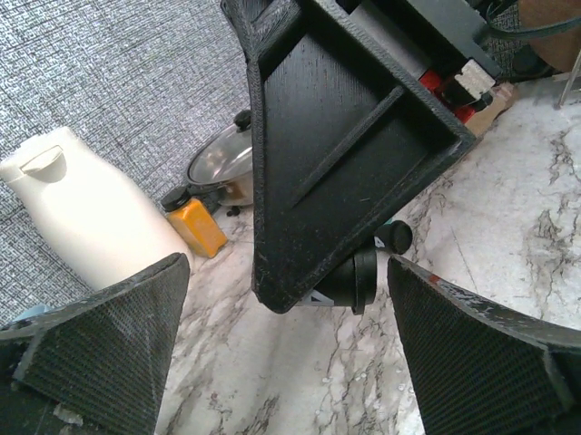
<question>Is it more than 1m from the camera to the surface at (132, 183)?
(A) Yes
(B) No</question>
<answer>B</answer>
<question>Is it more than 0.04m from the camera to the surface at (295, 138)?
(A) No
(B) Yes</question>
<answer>B</answer>
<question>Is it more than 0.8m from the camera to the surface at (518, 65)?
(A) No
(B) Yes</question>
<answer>A</answer>
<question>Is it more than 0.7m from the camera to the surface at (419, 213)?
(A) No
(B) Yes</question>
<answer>A</answer>
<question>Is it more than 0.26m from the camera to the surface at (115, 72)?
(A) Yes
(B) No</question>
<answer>A</answer>
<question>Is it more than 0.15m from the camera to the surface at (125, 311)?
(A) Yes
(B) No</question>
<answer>B</answer>
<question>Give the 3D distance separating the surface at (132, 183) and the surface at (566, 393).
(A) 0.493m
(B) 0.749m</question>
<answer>A</answer>
